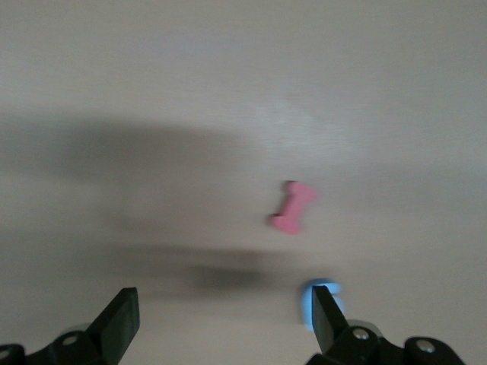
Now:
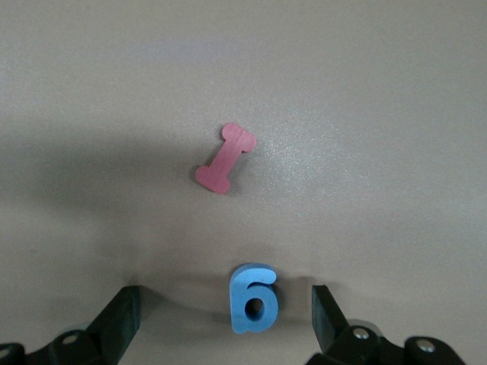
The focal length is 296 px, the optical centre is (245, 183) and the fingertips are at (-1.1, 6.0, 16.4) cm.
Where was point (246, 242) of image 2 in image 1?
[311, 265]
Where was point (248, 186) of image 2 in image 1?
[312, 227]
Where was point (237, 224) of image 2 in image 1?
[305, 253]
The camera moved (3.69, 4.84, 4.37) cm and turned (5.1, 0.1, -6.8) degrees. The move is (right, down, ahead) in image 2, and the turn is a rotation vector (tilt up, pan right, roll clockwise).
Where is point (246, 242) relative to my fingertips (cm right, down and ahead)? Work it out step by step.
Match in image 1: (311, 265)
Lens distortion: small
With the camera's turn undone = (311, 265) rotated by (-5.1, -0.1, 6.8) degrees = (300, 302)
Parallax in y = 302 − 242 = 60 px
Pixels from centre = 302 − 183 = 119 px
Depth = (focal length × move down − pixels from centre × move ahead) / parallax = (296 × 4.84 − 119 × 4.37) / 60 = (1432.64 − 520.03) / 60 = 912.61 / 60 = 15.2 cm
Right of the camera = (x − centre x) × depth / focal length = (246 − 245) × 15.2 / 296 = 0.1 cm
Down from the camera = (y − centre y) × depth / focal length = (242 − 183) × 15.2 / 296 = 3.0 cm
From the fingertips = (right, down, depth) − fingertips = (0.1, 3.0, 15.2) − (-1.1, 6.0, 16.4) = (1.2, -3.0, -1.2) cm
Between the fingers? no
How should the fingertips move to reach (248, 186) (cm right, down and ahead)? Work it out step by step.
Match in image 1: (312, 227)
Lens distortion: small
With the camera's turn undone = (312, 227) rotated by (-5.1, -0.1, 6.8) degrees = (305, 262)
Parallax in y = 262 − 186 = 76 px
Pixels from centre = 262 − 183 = 79 px
Depth = (focal length × move down − pixels from centre × move ahead) / parallax = (296 × 4.84 − 79 × 4.37) / 76 = (1432.64 − 345.23) / 76 = 1087.41 / 76 = 14.3 cm
Right of the camera = (x − centre x) × depth / focal length = (248 − 245) × 14.3 / 296 = 0.1 cm
Down from the camera = (y − centre y) × depth / focal length = (186 − 183) × 14.3 / 296 = 0.1 cm
From the fingertips = (right, down, depth) − fingertips = (0.1, 0.1, 14.3) − (-1.1, 6.0, 16.4) = (1.2, -5.9, -2.1) cm
Between the fingers? no
